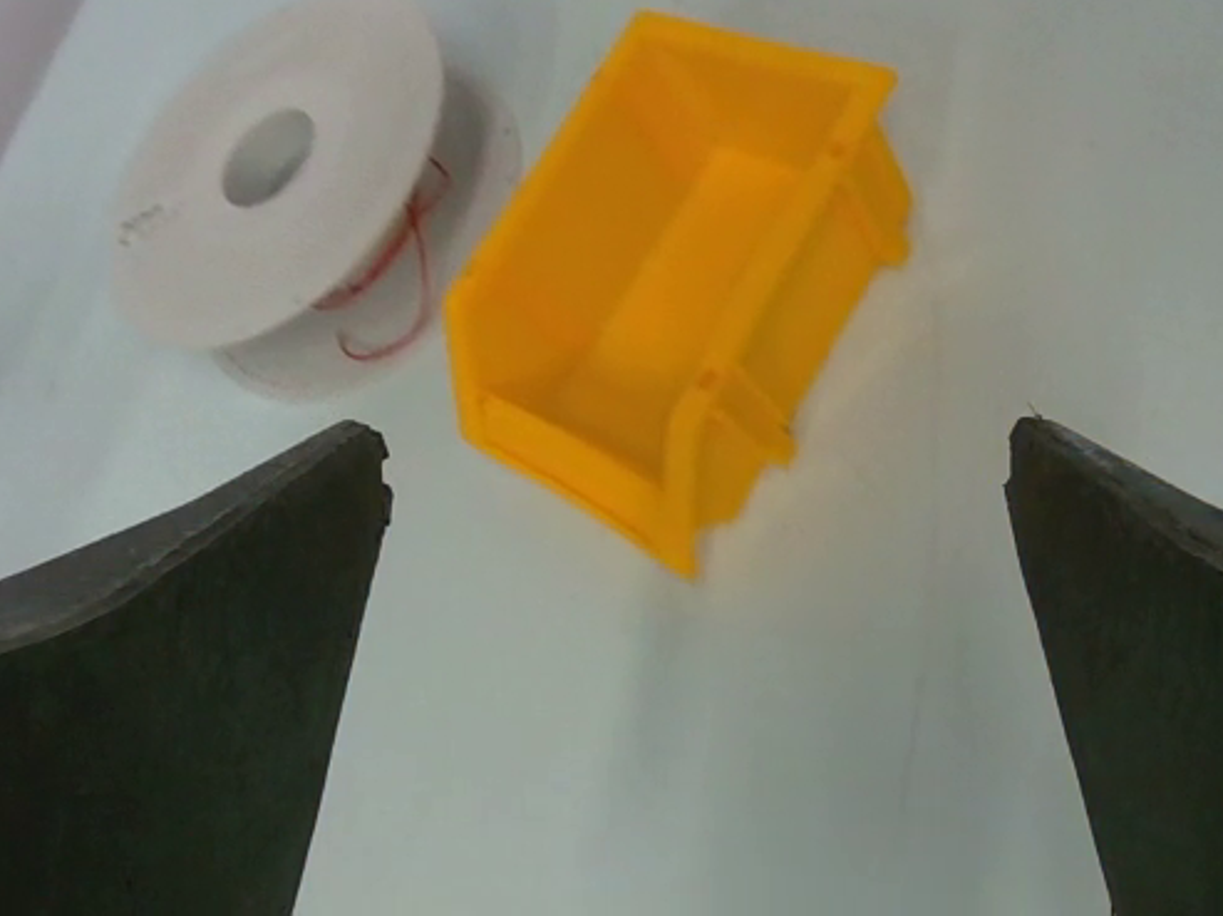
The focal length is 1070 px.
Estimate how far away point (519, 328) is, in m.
0.41
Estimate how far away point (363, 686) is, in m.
0.42
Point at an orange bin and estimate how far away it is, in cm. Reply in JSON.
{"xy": [693, 239], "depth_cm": 45.7}
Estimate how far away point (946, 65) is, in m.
0.45
